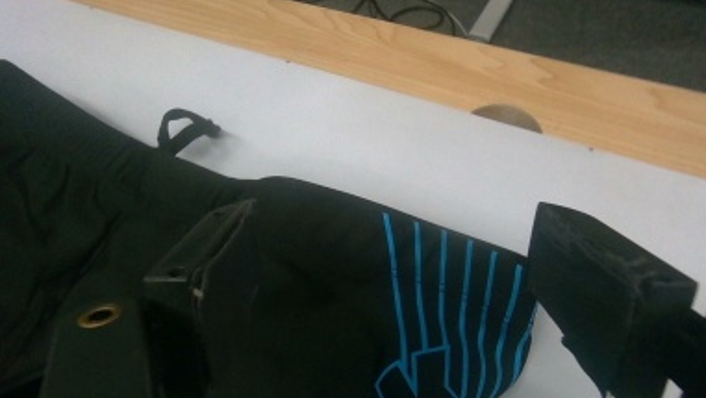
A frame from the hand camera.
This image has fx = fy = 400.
In terms of distance to the camera, which is greater: pixel (x=603, y=147) or pixel (x=158, y=178)? Pixel (x=603, y=147)
In terms of distance to the camera, which is greater: pixel (x=267, y=117) or pixel (x=308, y=47)? Pixel (x=308, y=47)
In terms of distance to the camera, which is greater: pixel (x=323, y=130) or pixel (x=612, y=17)? Pixel (x=612, y=17)
